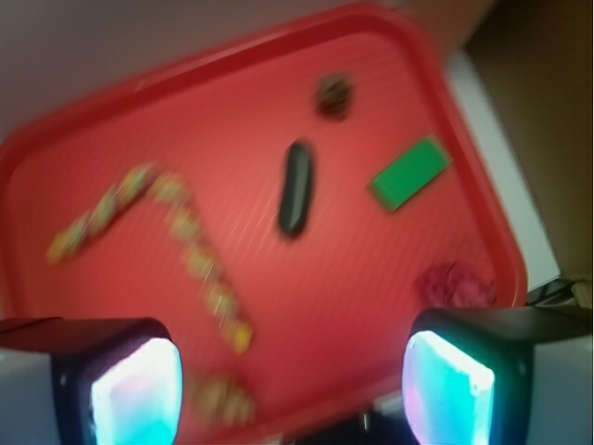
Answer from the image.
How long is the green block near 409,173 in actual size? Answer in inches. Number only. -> 2.7
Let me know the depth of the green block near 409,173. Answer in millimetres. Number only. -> 241
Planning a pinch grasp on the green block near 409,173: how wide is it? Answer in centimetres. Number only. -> 3.0
